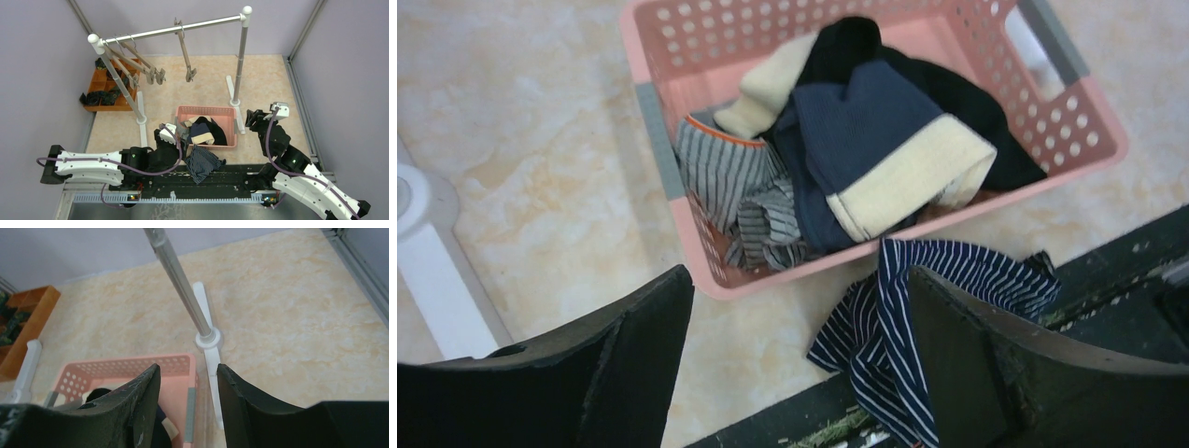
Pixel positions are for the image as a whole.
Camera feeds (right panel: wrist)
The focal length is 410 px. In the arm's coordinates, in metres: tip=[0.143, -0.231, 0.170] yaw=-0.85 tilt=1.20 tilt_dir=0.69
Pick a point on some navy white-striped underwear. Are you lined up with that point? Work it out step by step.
Navy white-striped underwear: pixel (958, 271)
Spot straight below the gripper: (779, 319)
Gap right in the image ≈ 0.113 m
Gap up in the image ≈ 0.026 m
Image right, in the arm's axes = (cos(yaw), sin(yaw)) = (cos(-0.85), sin(-0.85)) = (0.660, -0.751)
Image up, in the arm's axes = (-sin(yaw), cos(yaw)) = (0.751, 0.660)
Move = gap right × image right + gap up × image up = 0.113 × (0.660, -0.751) + 0.026 × (0.751, 0.660) = (0.094, -0.068) m
Goal = tip + move = (0.143, -0.231) + (0.094, -0.068) = (0.237, -0.299) m
Length of the move = √(0.094² + (-0.068)²) = 0.116 m
Lined up (within 0.02 m)? 0.116 ≥ 0.02, so no
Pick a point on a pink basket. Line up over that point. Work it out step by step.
Pink basket: pixel (641, 56)
Spot straight below the gripper: (779, 319)
Gap right in the image ≈ -0.094 m
Gap up in the image ≈ 0.151 m
Image right, in the arm's axes = (cos(yaw), sin(yaw)) = (cos(-0.85), sin(-0.85)) = (0.660, -0.751)
Image up, in the arm's axes = (-sin(yaw), cos(yaw)) = (0.751, 0.660)
Move = gap right × image right + gap up × image up = -0.094 × (0.660, -0.751) + 0.151 × (0.751, 0.660) = (0.051, 0.170) m
Goal = tip + move = (0.143, -0.231) + (0.051, 0.170) = (0.194, -0.061) m
Length of the move = √(0.051² + 0.170²) = 0.177 m
Lined up before moving (within 0.02 m)? 0.177 ≥ 0.02, so no
